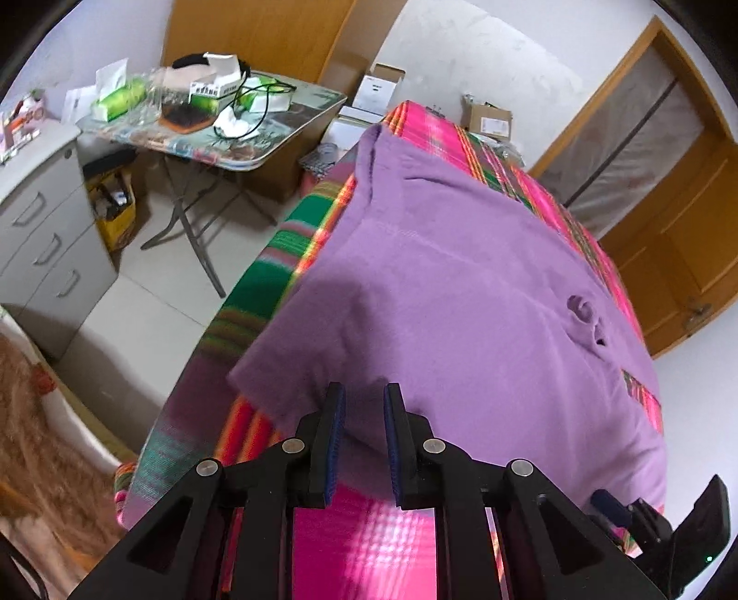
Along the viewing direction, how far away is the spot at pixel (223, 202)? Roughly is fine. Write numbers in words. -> one hundred three centimetres
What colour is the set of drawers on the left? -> The set of drawers is light grey.
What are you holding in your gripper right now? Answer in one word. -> Nothing
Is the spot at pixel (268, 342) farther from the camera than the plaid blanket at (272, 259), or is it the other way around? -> the plaid blanket at (272, 259)
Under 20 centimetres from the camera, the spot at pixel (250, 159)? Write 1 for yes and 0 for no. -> 0
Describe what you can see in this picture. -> Your open gripper is above a purple cloth spread over a colourful plaid cover, with a cluttered folding table, a set of drawers, cardboard boxes and a wooden door around the room.
